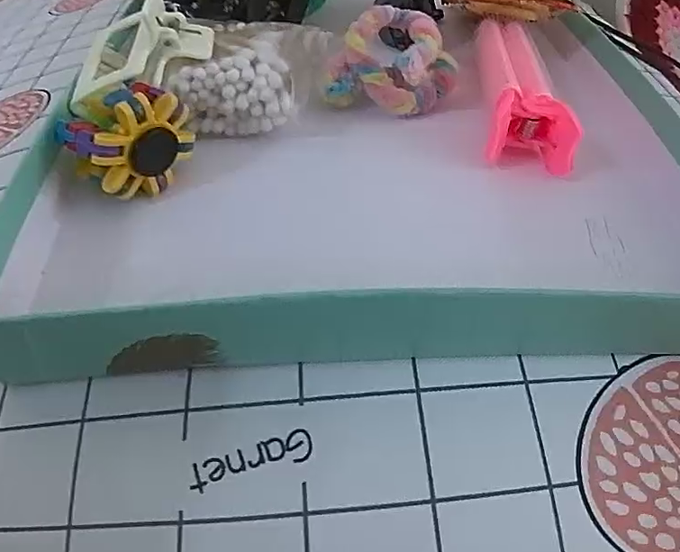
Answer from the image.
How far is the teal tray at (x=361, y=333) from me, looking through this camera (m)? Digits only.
0.127
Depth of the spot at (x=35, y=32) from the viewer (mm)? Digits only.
338
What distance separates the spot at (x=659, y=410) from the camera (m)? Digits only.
0.129
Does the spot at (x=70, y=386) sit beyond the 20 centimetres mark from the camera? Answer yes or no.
no
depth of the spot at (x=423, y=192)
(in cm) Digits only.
18.0
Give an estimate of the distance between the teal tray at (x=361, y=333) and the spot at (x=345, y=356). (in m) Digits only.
0.009
